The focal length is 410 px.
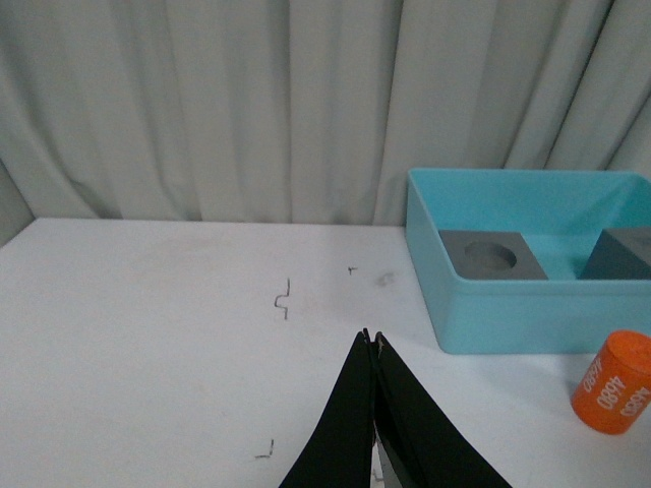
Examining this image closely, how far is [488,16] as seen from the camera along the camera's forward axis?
42.9 centimetres

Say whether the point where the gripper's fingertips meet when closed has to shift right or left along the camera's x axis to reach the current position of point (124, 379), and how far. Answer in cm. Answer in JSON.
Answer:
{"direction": "left", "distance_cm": 19.9}

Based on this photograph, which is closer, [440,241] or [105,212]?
[440,241]

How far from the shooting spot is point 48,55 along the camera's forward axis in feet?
1.528

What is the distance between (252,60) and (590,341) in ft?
1.533

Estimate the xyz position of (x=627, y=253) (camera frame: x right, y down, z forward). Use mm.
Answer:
(319, 4, 425)

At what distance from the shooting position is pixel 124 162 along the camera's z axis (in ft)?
1.776

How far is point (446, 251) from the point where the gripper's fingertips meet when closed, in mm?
304

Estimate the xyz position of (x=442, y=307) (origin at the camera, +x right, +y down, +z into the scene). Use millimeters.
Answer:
(115, 56, 397)

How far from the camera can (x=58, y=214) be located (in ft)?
2.001

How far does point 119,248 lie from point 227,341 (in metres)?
0.242

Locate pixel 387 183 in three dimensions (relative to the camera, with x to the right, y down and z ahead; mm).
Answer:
(84, -91, 556)

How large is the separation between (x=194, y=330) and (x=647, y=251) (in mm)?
482

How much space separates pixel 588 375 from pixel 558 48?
0.352 m

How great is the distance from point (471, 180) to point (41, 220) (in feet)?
2.069

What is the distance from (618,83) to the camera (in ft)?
1.542

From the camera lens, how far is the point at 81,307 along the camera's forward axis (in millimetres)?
460

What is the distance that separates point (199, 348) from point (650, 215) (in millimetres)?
573

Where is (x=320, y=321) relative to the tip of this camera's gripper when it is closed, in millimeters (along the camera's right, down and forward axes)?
(-14, 57, 344)

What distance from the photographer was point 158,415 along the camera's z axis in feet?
1.153

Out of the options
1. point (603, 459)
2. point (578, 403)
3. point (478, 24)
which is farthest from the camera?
point (478, 24)

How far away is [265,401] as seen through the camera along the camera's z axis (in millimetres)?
364

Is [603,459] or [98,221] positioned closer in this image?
[603,459]

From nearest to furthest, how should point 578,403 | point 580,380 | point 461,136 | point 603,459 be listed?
point 603,459
point 578,403
point 580,380
point 461,136

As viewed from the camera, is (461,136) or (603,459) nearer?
(603,459)

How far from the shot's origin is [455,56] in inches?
17.77

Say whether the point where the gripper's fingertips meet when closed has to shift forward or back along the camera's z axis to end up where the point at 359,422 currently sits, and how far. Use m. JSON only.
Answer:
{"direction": "back", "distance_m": 0.032}
